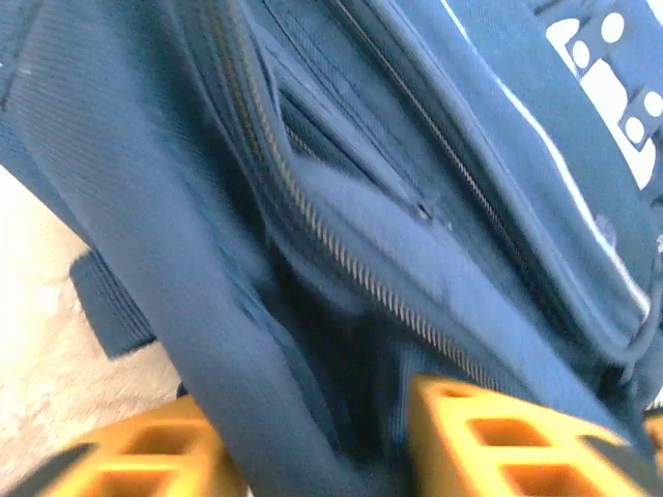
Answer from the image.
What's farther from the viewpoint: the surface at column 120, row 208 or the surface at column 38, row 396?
The surface at column 38, row 396

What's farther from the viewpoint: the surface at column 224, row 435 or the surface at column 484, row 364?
The surface at column 484, row 364

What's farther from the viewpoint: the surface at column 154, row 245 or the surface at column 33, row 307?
The surface at column 33, row 307

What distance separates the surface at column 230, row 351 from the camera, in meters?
Approximately 0.07 meters

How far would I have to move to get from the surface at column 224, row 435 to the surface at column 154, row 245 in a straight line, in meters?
Approximately 0.03 meters

